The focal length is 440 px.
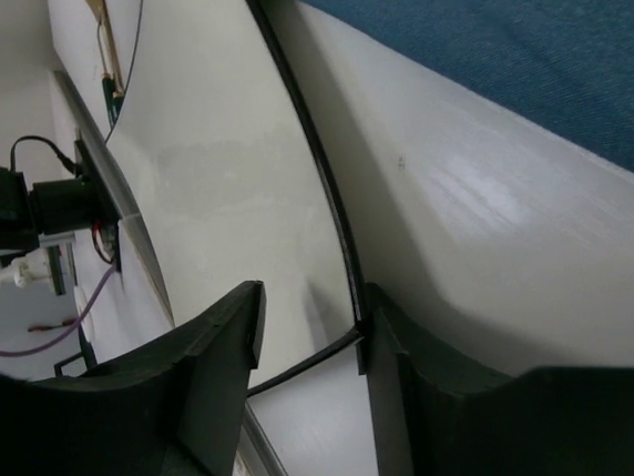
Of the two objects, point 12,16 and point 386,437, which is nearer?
point 386,437

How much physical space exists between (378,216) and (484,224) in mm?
39

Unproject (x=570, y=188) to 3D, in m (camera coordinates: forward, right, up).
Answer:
(0.088, 0.052, 0.010)

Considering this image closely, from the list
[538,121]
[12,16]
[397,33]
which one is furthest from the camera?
[12,16]

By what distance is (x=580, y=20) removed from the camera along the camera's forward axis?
72 mm

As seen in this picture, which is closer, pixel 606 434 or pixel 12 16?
pixel 606 434

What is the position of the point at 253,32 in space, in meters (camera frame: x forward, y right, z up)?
(0.171, -0.025, 0.081)

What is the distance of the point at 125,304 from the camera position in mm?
525

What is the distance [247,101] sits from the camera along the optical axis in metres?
0.187

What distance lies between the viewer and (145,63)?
278 millimetres

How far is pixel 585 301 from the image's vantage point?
0.090 m

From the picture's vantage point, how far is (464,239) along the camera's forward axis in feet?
0.368

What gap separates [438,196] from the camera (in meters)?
0.116

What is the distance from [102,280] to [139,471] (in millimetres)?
654

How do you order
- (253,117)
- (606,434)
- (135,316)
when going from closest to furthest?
(606,434), (253,117), (135,316)

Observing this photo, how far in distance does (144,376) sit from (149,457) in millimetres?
12

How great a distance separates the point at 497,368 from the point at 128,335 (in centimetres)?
54.6

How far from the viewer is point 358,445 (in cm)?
17.2

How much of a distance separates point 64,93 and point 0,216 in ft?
0.837

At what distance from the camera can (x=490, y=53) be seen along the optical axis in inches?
3.41

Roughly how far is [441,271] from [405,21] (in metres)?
0.065

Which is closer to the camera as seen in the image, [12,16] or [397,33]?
[397,33]

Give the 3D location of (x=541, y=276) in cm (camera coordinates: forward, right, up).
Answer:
(9.7, 5.1, -0.9)
